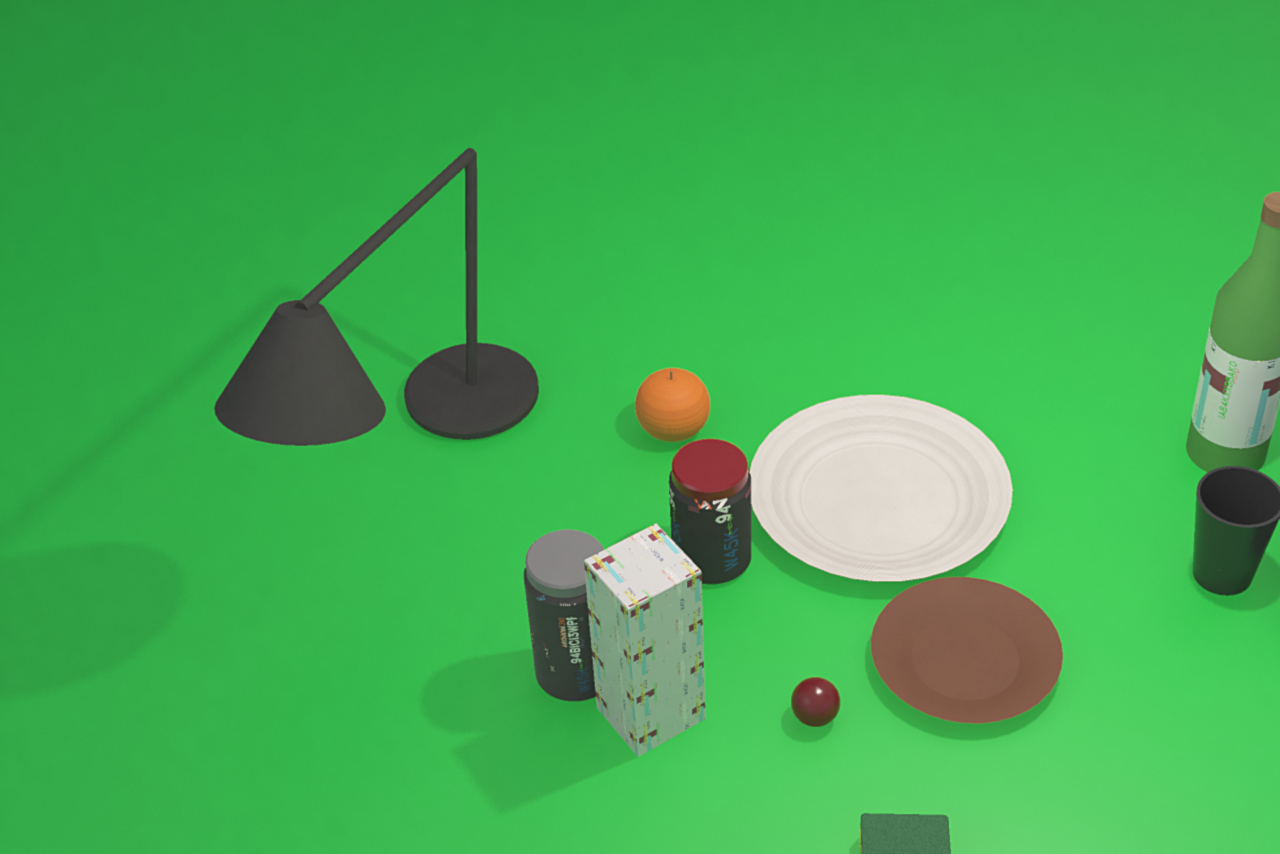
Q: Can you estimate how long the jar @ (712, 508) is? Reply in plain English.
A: Judging from the image, the jar @ (712, 508) is about 0.14m long.
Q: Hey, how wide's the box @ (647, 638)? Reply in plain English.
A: The span of the box @ (647, 638) from edge to edge is 0.09m.
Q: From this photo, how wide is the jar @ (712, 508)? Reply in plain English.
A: The span of the jar @ (712, 508) from edge to edge is 0.07m.
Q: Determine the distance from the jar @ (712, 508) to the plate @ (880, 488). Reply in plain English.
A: Measured point to point, the jar @ (712, 508) and the plate @ (880, 488) are 0.23m apart.
